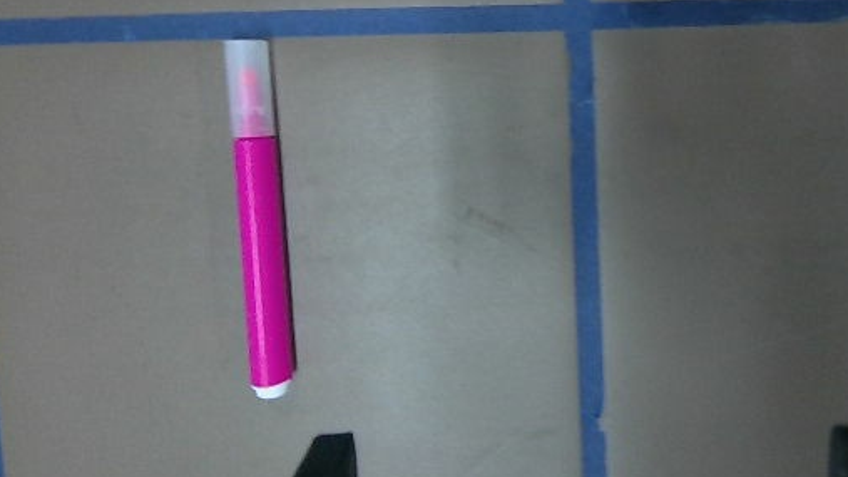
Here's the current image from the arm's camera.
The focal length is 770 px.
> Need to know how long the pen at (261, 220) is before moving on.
13.4 centimetres.
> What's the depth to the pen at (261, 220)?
28.2 centimetres.
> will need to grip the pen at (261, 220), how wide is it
1.5 centimetres.
